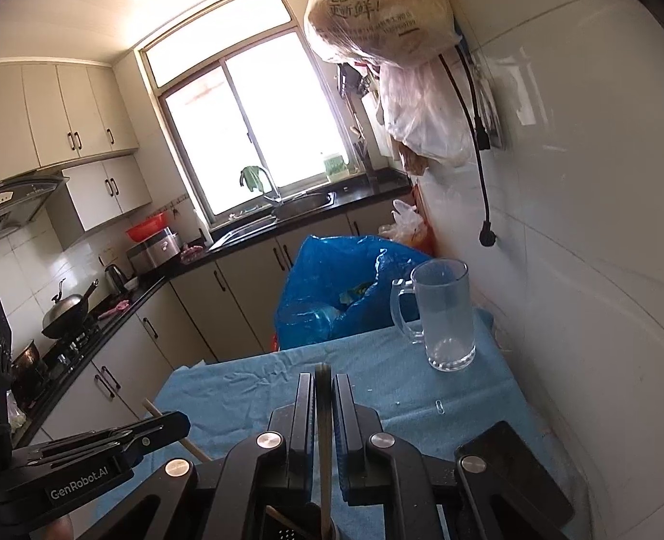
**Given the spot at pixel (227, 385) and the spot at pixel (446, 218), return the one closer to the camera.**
the spot at pixel (227, 385)

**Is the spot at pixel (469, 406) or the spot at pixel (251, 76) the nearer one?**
the spot at pixel (469, 406)

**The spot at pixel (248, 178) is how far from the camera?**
5.5 ft

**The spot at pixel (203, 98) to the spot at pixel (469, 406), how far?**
7.5 ft

